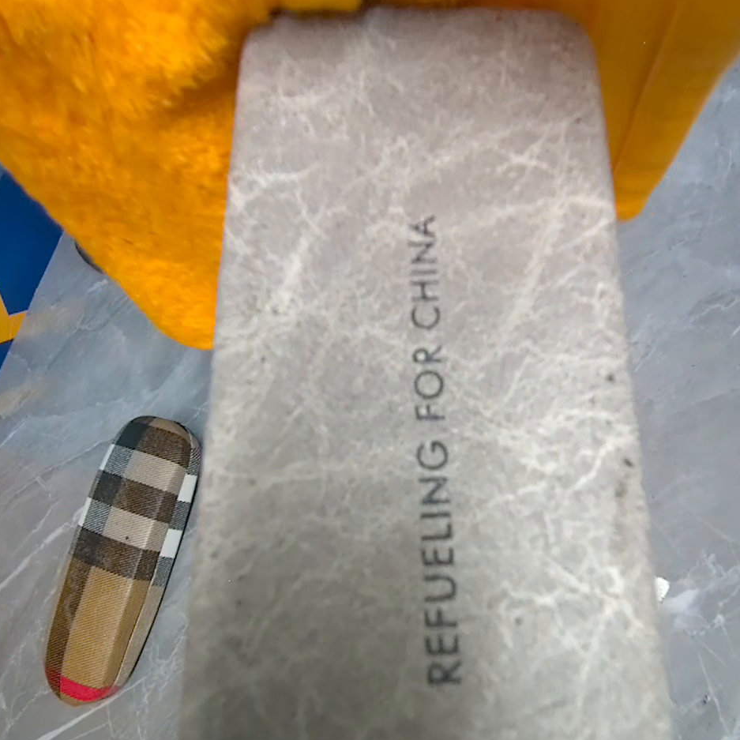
How wide is the plaid case from the gripper's point of view, in cm? A rough figure will do. Digits only.
Answer:
6
How far apart, point to point, are the cloth @ [88, 78] and the plaid case @ [130, 523], in cm? A rough figure will do. Digits only.
Answer:
26
Could you figure out which of the cloth @ [88, 78] and the plaid case is farther away?
Answer:
plaid case
